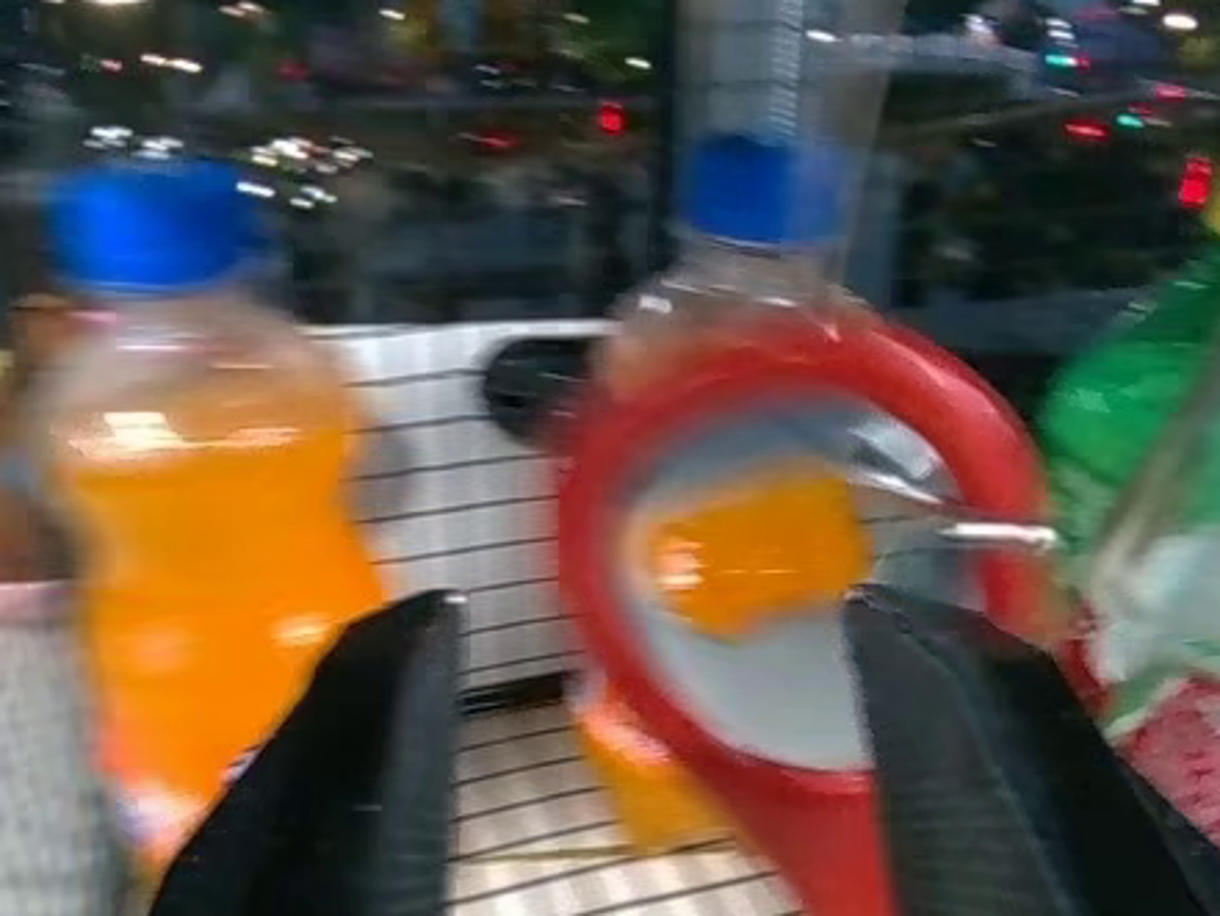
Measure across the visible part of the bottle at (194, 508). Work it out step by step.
True span: about 4.8 cm
Opposite edges: (72, 532), (344, 480)
Span in the image = sqrt((344 - 72)^2 + (532 - 480)^2) = 277 px
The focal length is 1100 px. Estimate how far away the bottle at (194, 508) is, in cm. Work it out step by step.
Depth = focal length * true span / span in the image = 1100 * 4.8 / 277 = 19.1 cm
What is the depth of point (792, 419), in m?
0.195
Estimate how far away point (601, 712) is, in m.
0.267
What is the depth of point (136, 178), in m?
0.178
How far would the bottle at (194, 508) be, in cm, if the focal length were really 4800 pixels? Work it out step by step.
Depth = focal length * true span / span in the image = 4800 * 4.8 / 277 = 83.2 cm
